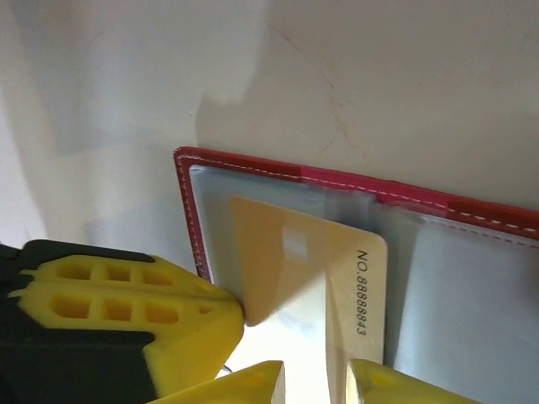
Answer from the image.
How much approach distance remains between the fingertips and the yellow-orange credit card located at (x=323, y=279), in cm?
2.1 centimeters
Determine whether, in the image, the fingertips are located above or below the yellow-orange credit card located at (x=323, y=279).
below
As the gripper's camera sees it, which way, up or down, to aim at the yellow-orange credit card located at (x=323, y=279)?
up
